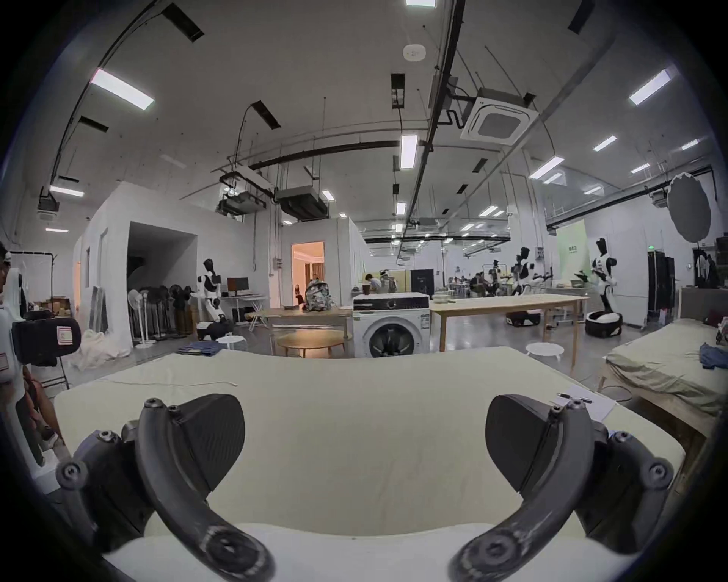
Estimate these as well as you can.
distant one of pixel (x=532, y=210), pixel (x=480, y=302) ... pixel (x=532, y=210)
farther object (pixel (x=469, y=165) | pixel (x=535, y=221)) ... pixel (x=469, y=165)
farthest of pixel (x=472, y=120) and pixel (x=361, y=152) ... pixel (x=361, y=152)
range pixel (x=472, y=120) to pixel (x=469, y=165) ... 17.7 feet
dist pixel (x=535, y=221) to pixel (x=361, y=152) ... 19.6 feet
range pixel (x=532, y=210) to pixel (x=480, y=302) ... 19.2 feet
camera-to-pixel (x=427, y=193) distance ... 27.8 feet
